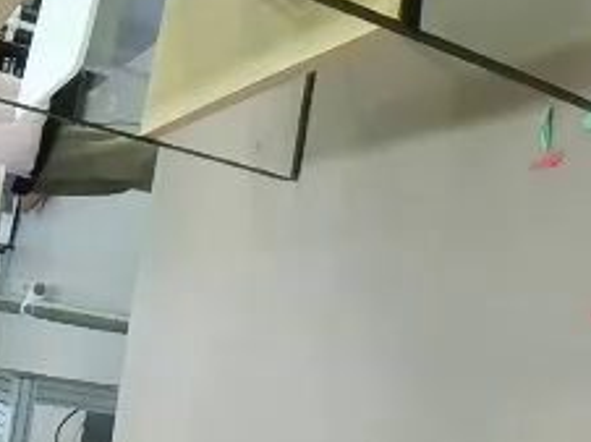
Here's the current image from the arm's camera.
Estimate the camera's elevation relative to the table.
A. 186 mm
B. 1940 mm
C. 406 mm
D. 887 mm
C.
